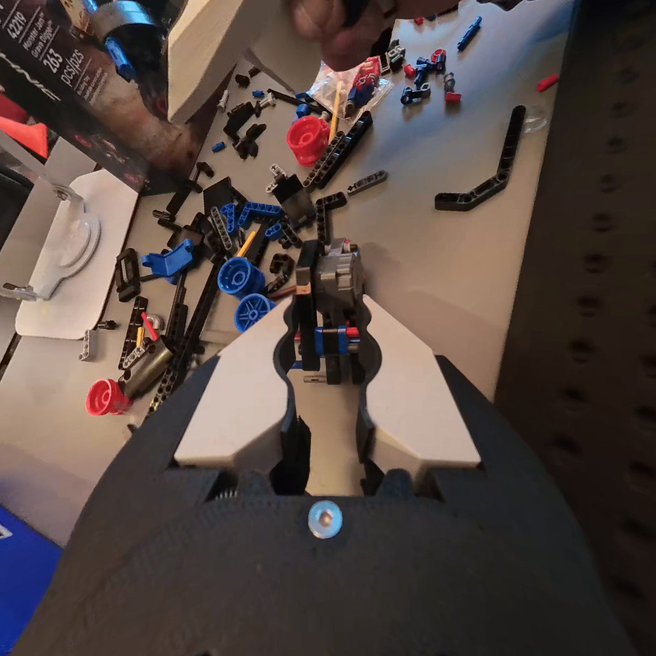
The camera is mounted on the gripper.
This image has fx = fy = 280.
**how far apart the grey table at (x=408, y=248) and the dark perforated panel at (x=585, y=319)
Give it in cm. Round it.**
Roughly 10 cm in a straight line.

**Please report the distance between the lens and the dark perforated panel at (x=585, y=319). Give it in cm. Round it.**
I'd estimate 13 cm.

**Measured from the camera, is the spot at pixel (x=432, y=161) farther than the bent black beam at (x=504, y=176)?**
yes

